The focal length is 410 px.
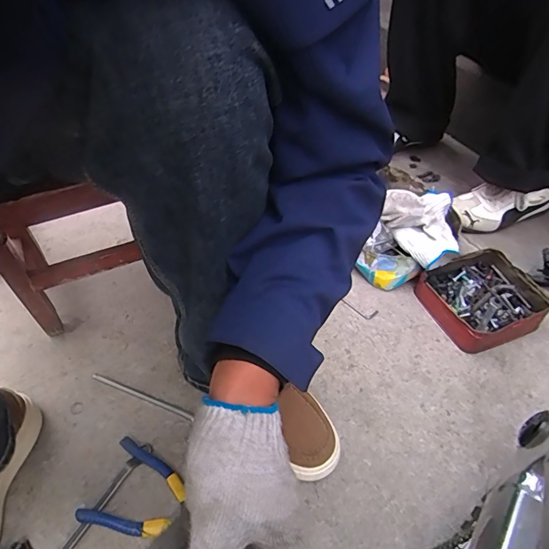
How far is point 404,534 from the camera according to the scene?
482 millimetres

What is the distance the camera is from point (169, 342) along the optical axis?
0.669 metres

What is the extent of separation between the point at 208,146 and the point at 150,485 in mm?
460

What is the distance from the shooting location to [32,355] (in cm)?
64.4

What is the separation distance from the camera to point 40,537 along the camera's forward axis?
464 mm

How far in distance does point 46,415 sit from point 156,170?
0.492m

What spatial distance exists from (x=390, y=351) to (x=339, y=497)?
0.813ft

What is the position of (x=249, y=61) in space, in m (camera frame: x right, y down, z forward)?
(-0.015, -0.113, 0.233)

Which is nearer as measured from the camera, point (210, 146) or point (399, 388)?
point (210, 146)

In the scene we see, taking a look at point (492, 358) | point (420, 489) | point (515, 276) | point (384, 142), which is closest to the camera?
point (384, 142)

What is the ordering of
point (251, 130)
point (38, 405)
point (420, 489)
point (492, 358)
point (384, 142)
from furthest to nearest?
1. point (492, 358)
2. point (38, 405)
3. point (420, 489)
4. point (384, 142)
5. point (251, 130)

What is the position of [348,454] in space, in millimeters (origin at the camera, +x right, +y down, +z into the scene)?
(100, 246, 549)

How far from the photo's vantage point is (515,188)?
840 mm

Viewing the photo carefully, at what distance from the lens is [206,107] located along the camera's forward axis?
0.230 metres

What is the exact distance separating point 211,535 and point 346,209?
246 millimetres

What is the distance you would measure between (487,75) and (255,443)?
40.79 inches

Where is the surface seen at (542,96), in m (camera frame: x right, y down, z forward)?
(0.443, -0.291, 0.748)

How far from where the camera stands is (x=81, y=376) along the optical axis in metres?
0.619

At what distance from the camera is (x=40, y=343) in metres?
0.660

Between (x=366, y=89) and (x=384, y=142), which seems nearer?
(x=366, y=89)

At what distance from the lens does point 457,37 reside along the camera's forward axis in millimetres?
830

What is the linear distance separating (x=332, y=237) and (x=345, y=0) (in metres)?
0.144

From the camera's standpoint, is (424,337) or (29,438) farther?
(424,337)
